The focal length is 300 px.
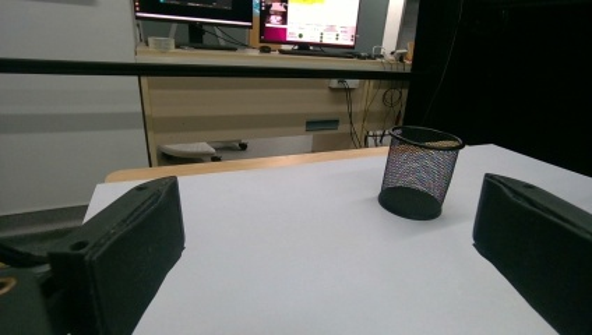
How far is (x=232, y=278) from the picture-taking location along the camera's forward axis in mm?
265

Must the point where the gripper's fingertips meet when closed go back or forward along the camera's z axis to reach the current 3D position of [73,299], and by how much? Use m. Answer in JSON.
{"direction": "back", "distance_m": 0.059}

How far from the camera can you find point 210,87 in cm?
141.0

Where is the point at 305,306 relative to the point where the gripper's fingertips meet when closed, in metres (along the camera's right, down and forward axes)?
(-0.003, 0.103, 0.127)

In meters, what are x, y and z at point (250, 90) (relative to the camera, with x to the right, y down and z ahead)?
(-0.227, -0.381, 1.488)

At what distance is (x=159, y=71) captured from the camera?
1.02 m

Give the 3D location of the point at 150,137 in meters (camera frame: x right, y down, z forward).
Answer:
(-0.669, -0.138, 1.377)

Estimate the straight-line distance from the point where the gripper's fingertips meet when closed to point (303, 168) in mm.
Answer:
398

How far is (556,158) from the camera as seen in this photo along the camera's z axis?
123.5 cm

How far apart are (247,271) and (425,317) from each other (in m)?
0.15

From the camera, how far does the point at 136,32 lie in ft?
4.29

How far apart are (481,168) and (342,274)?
1.408ft

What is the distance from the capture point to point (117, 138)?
1.30 m

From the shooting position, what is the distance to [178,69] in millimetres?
1035

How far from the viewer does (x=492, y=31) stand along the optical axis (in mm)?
1391

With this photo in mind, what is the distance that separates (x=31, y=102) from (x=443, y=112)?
1.79 meters

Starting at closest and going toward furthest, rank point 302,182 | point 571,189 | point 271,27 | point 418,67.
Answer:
1. point 302,182
2. point 571,189
3. point 418,67
4. point 271,27

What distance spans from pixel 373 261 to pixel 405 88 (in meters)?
1.72

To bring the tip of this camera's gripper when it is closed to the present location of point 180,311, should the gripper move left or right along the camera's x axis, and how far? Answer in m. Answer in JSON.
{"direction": "left", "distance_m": 0.097}

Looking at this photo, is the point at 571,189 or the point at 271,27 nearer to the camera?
the point at 571,189

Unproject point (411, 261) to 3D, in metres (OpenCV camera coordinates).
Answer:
(0.115, 0.094, 0.303)

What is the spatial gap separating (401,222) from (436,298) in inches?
4.77

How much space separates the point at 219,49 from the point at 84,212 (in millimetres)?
1018

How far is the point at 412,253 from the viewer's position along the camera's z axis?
1.031 feet

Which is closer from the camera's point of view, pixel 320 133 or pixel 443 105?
pixel 443 105

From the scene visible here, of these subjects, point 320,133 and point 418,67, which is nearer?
point 418,67

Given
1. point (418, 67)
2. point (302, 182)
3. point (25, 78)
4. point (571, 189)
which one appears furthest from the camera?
point (418, 67)
